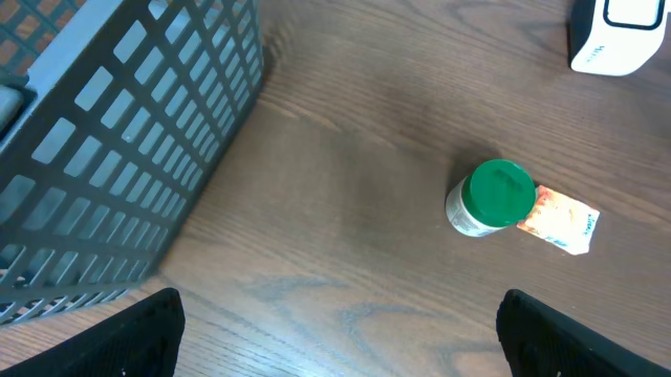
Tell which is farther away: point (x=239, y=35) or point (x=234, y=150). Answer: Point (x=234, y=150)
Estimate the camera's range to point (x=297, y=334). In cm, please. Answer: 37.0 centimeters
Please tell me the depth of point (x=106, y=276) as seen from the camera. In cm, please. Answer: 28.4 centimeters
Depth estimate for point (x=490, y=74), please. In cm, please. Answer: 47.0 centimeters
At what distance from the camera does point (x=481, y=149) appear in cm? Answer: 43.7 centimeters
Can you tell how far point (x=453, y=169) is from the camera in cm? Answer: 42.8 centimeters
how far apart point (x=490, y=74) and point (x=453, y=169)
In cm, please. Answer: 15.5 centimeters
